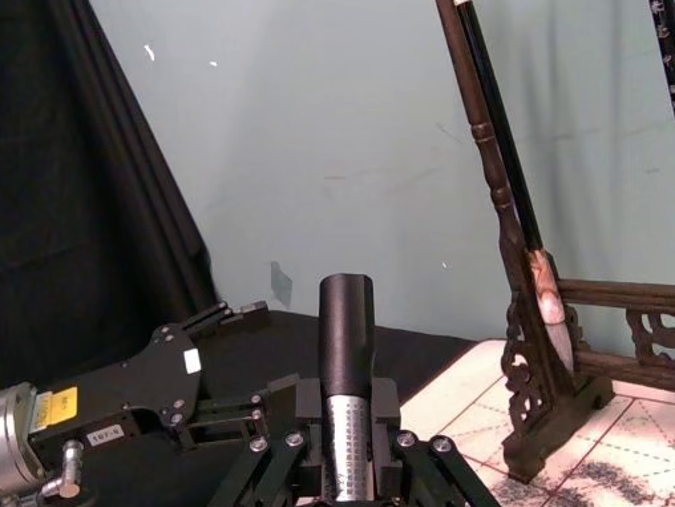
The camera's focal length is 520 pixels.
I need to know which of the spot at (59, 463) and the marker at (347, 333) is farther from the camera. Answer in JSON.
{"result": "spot at (59, 463)"}
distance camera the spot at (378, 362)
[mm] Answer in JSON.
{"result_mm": 514}
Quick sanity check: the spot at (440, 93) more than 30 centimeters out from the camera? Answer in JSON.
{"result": true}
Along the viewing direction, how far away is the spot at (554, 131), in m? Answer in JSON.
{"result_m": 0.382}
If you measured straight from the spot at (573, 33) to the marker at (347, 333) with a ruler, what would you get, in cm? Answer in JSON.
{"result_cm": 29.1}
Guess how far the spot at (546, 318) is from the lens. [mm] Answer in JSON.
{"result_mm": 299}
